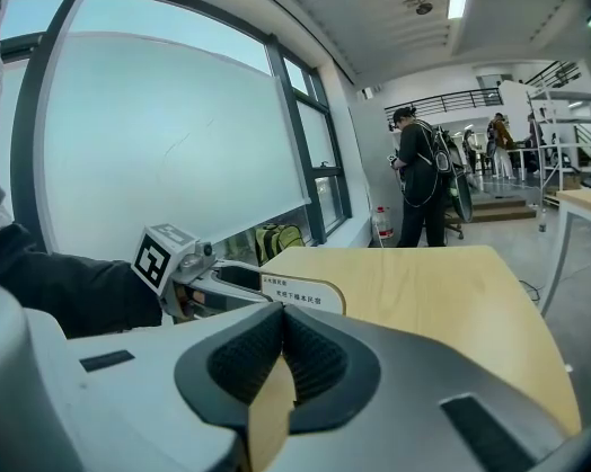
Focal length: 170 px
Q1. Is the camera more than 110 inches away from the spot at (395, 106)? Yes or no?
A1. yes

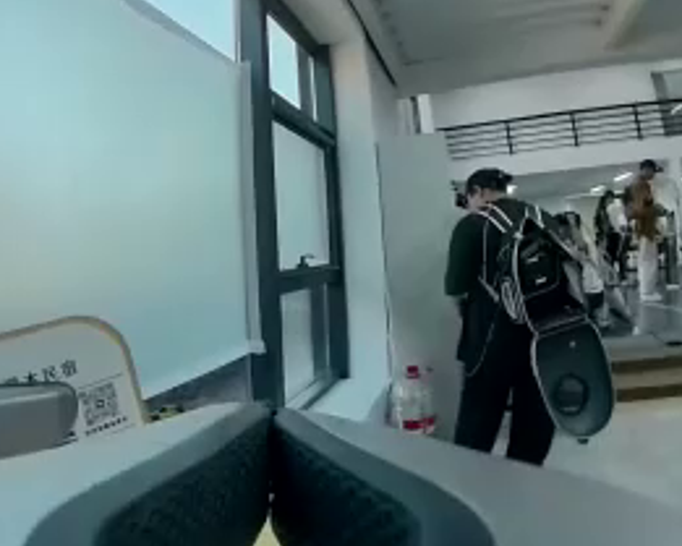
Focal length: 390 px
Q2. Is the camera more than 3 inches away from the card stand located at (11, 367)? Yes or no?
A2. yes

